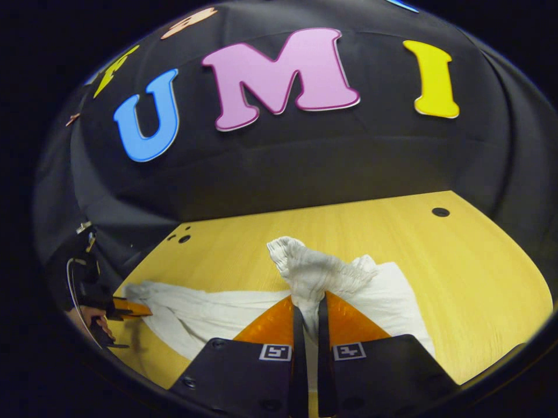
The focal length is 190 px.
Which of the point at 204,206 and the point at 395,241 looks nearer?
the point at 395,241

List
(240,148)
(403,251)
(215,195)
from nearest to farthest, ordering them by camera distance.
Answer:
1. (403,251)
2. (240,148)
3. (215,195)

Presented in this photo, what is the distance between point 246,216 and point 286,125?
385 mm

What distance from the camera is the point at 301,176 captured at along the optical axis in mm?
551

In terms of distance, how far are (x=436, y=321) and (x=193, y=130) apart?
2.358 ft

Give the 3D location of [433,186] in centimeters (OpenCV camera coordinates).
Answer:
(56.4, -10.2, 51.2)

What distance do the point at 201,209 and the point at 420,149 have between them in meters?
0.807

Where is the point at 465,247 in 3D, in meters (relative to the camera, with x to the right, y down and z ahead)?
(0.377, 0.089, 0.230)

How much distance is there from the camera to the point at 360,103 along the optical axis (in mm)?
383

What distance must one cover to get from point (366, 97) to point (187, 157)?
0.556 metres

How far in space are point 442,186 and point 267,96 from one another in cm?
69.9

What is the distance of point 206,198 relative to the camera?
0.633 meters

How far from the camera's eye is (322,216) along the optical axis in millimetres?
542

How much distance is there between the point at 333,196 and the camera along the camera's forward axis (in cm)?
58.7

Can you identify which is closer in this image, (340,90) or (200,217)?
(340,90)

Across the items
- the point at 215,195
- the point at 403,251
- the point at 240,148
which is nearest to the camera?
the point at 403,251

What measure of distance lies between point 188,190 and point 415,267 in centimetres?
70.0

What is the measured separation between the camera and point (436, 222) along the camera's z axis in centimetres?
34.8

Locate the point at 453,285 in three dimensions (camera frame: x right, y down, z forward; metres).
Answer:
(0.275, 0.143, 0.175)

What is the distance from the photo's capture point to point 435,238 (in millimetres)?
298

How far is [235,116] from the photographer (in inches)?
17.12

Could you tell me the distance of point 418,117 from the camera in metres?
0.372

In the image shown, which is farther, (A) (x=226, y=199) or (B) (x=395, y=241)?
(A) (x=226, y=199)
